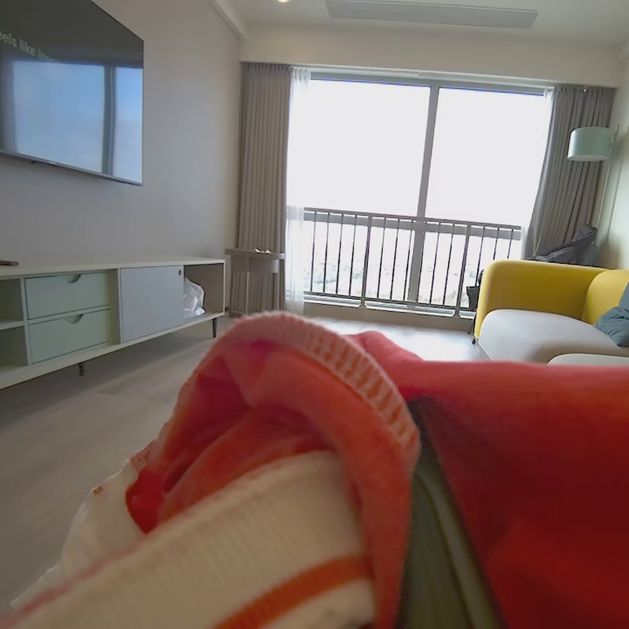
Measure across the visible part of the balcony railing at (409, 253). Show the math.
Real span ≈ 75.0 cm
Opposite edges: (405, 305), (413, 217)
Apparent span = √((413 - 405)² + (305 - 217)²) = 88 px
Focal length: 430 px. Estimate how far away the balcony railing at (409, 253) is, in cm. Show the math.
Distance from the camera = focal length × real span / apparent span = 430 × 75.0 / 88 = 366.5 cm
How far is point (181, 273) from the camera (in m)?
2.13
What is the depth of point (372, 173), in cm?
360.5
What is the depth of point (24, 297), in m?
1.31
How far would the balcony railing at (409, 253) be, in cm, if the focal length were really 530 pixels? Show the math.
Distance from the camera = focal length × real span / apparent span = 530 × 75.0 / 88 = 451.7 cm
